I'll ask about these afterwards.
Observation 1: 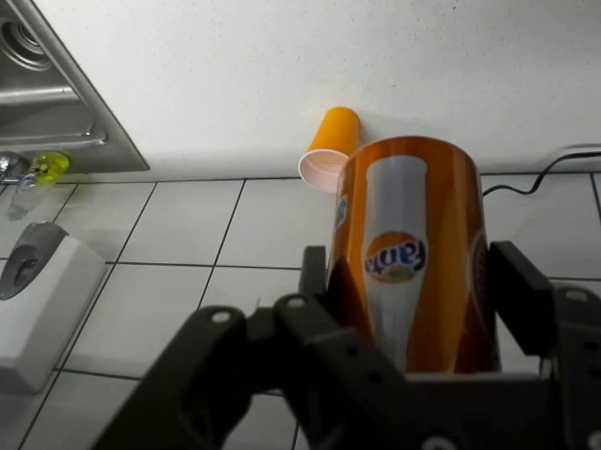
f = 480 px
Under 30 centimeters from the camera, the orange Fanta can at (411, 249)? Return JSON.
{"answer": true}
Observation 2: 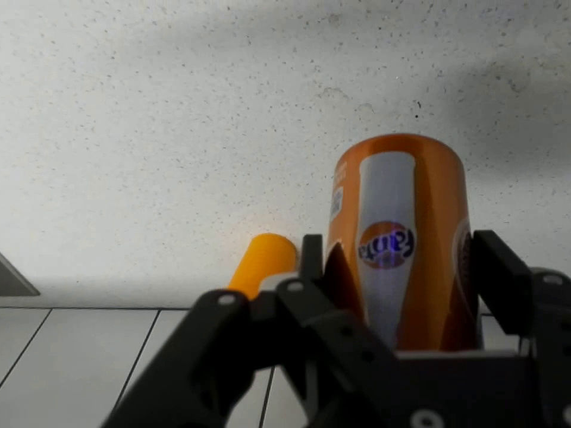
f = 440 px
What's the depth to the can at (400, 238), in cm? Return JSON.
{"answer_cm": 13.1}
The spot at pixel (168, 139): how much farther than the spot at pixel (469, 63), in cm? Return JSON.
{"answer_cm": 11.5}
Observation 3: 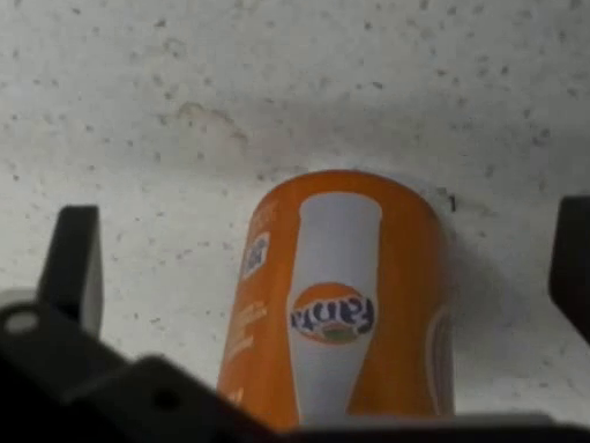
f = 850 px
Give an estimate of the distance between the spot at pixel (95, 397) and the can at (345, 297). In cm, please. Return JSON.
{"answer_cm": 10.0}
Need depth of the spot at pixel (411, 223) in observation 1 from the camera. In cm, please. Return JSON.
{"answer_cm": 13.6}
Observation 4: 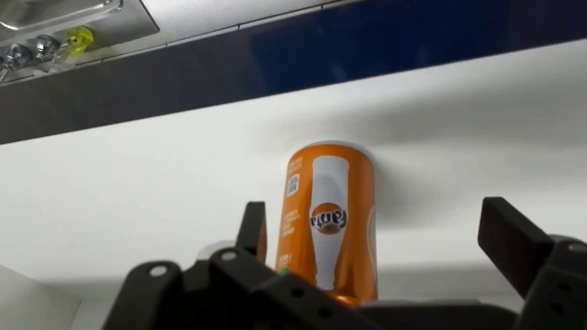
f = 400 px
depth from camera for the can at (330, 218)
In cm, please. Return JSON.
{"answer_cm": 21.2}
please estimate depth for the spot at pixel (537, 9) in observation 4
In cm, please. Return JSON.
{"answer_cm": 19.5}
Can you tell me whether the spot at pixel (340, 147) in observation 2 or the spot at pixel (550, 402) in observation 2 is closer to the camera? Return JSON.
{"answer": "spot at pixel (550, 402) in observation 2"}
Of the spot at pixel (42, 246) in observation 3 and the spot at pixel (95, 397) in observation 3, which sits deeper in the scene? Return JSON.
{"answer": "spot at pixel (42, 246) in observation 3"}
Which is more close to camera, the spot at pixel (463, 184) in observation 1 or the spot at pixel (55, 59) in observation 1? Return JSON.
{"answer": "spot at pixel (463, 184) in observation 1"}
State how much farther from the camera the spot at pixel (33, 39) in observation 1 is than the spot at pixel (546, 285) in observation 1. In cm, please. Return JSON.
{"answer_cm": 66.6}
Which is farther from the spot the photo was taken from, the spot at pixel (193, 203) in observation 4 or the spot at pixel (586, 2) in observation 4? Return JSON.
{"answer": "spot at pixel (193, 203) in observation 4"}
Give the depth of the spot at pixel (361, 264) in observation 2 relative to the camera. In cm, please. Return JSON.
{"answer_cm": 13.2}
